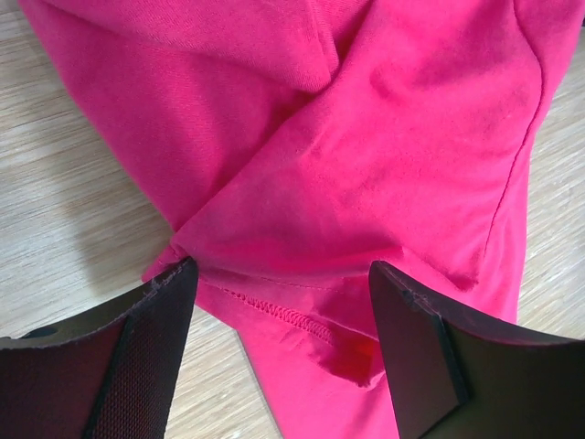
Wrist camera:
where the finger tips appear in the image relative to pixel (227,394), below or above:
above
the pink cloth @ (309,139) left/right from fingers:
right: 9 millimetres
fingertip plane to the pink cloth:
24 millimetres
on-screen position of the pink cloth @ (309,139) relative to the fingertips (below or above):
above
